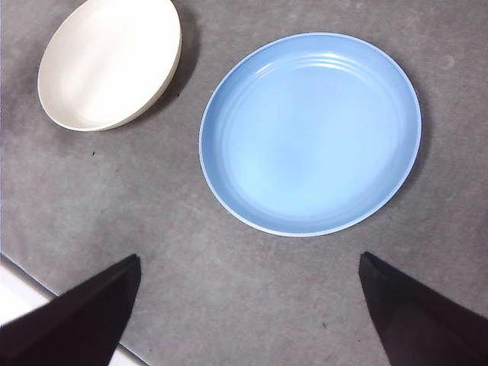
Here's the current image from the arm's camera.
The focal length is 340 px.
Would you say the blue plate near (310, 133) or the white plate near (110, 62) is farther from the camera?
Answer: the white plate
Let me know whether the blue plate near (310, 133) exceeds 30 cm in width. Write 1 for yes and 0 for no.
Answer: 0
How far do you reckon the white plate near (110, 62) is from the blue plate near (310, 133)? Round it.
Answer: ~0.27 m
